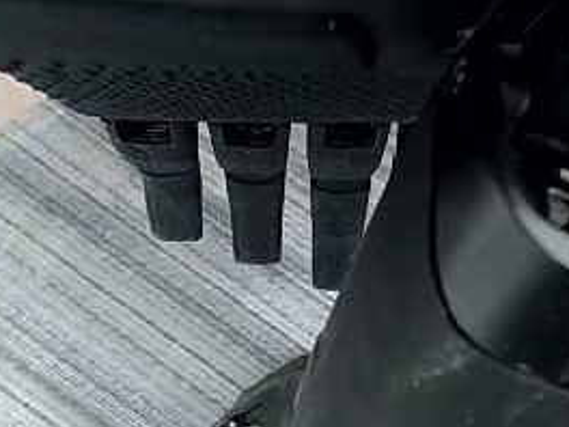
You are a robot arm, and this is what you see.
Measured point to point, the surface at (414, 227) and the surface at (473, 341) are 0.013 m apart.
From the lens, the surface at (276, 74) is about 0.075 m away.
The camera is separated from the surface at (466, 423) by 0.068 m.
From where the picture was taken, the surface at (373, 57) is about 0.066 m away.
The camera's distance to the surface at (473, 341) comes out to 0.062 m.
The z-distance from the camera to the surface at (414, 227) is 0.066 m.
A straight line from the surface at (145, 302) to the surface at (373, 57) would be 0.535 m long.
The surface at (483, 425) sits 0.067 m from the camera.
